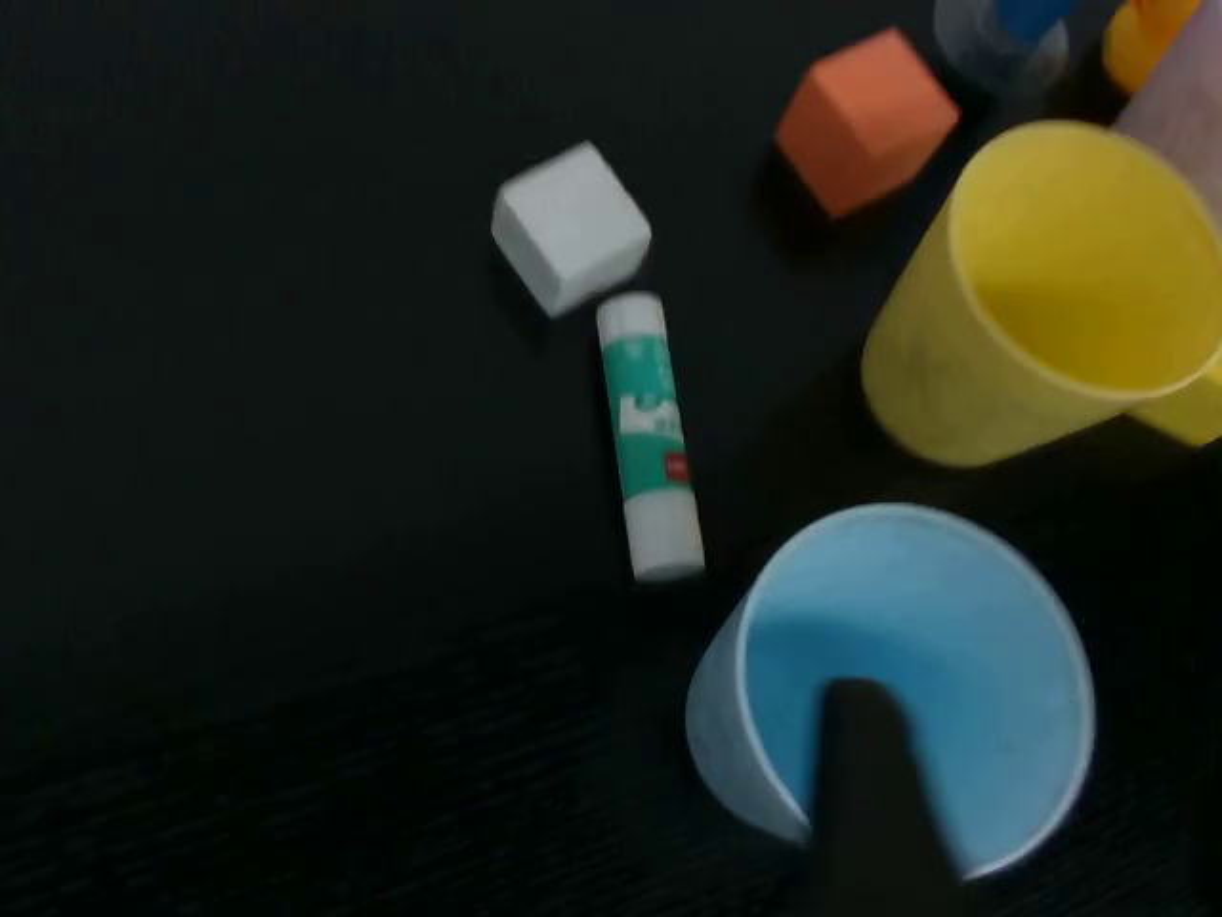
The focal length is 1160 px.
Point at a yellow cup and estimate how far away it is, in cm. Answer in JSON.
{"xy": [1041, 287], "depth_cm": 34.9}
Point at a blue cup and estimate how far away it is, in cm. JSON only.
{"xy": [955, 660], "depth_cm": 29.3}
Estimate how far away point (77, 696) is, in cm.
29.8
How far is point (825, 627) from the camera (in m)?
0.319
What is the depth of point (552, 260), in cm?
34.5
